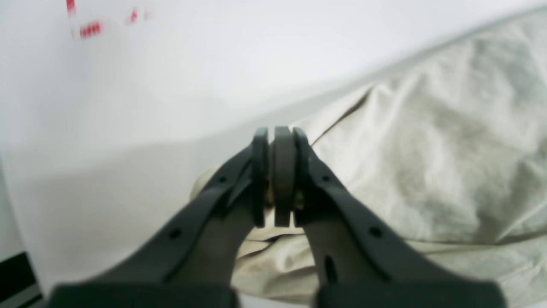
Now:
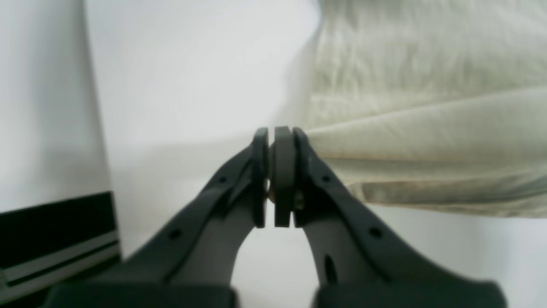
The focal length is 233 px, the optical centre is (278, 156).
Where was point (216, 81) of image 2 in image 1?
[133, 152]
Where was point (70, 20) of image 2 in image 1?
out of view
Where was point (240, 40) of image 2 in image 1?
[153, 111]
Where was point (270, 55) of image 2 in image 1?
[187, 125]
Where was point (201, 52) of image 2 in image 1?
[112, 122]
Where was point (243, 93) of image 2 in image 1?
[164, 163]
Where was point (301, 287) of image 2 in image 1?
out of view
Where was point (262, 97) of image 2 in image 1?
[184, 166]
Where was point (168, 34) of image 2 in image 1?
[71, 103]
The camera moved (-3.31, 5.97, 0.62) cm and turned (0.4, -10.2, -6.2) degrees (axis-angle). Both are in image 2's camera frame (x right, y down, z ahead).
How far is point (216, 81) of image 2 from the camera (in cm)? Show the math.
Same point in image 1: (133, 152)
Lens distortion: small
Without the rotation = (133, 152) rotated by (-0.4, 10.2, 6.2) degrees = (186, 142)
Shift in y = 142 - 81 = 61 px
Pixels from centre = 142 - 156 = -14 px
Depth = (focal length * move down - pixels from centre * move ahead) / shift = (233 * 5.97 - (-14) * 0.62) / 61 = (1391.01 - (-8.68)) / 61 = 1399.69 / 61 = 22.9 cm
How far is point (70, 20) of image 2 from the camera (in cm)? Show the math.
Same point in image 1: out of view, so can't triangulate
Depth ≈ 36.7 cm
